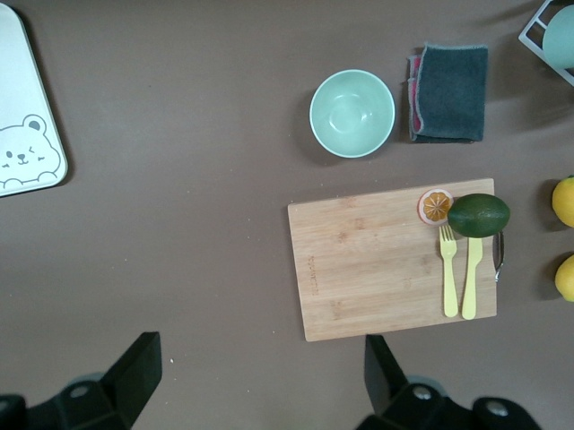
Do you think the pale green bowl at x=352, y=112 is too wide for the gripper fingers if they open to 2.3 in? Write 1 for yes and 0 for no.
1
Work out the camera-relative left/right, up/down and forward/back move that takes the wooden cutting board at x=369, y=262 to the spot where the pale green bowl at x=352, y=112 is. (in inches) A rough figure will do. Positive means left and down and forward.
[+1, -9, -2]
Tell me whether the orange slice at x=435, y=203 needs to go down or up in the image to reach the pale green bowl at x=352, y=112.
up
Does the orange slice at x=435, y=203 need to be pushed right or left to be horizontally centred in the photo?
left
